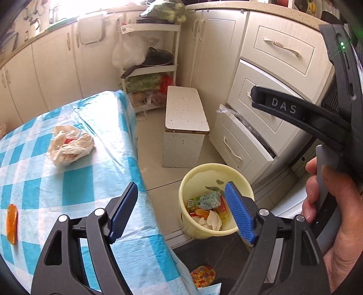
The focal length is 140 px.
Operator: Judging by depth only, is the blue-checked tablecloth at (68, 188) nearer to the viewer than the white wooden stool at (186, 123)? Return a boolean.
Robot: true
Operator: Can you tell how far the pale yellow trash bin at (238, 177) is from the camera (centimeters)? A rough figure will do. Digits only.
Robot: 40
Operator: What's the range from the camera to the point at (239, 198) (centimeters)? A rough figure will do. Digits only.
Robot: 9
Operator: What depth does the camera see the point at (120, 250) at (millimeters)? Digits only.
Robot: 107
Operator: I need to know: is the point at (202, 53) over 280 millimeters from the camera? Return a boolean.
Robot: true
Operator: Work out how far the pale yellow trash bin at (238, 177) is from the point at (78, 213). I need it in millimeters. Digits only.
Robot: 415
